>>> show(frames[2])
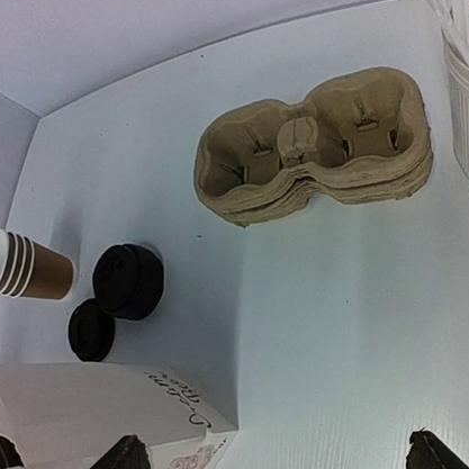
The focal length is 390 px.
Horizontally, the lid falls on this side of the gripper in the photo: left
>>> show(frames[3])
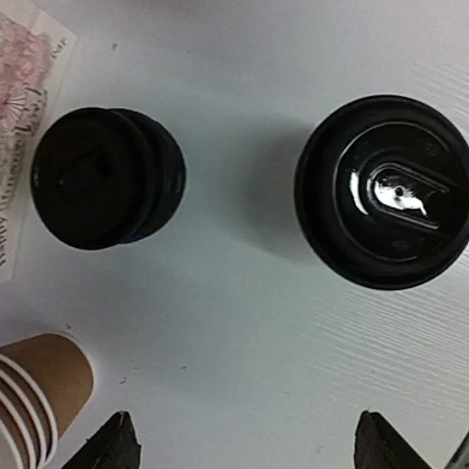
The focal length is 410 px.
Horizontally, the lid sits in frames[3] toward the right.
